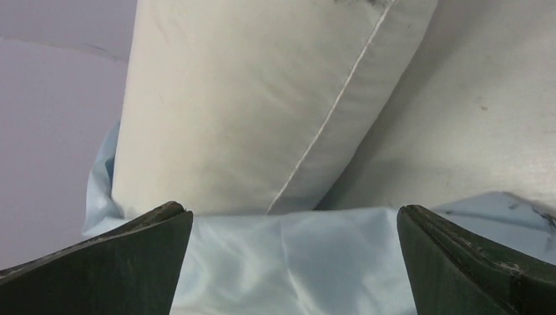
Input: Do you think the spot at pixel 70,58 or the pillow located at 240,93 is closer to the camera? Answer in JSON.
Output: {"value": "pillow located at 240,93"}
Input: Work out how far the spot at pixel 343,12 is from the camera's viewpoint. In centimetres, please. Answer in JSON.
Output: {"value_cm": 19.2}
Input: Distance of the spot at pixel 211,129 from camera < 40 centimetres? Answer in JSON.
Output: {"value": true}
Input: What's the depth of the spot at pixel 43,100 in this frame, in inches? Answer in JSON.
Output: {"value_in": 29.3}
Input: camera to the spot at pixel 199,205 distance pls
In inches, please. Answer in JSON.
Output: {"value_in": 10.8}
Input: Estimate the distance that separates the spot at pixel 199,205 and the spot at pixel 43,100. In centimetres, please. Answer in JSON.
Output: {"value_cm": 63.8}
